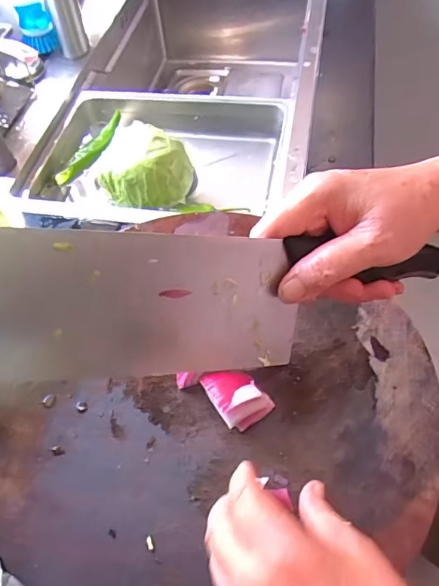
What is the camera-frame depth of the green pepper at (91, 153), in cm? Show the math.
Opposite edges: (55, 183), (121, 117)
Real span across the line of sight ≈ 14.2 cm
Apparent span = √((121 − 55)² + (183 − 117)²) = 93 px
Focal length ≈ 450 px
Depth = focal length × real span ÷ apparent span = 450 × 14.2 ÷ 93 = 68.7 cm
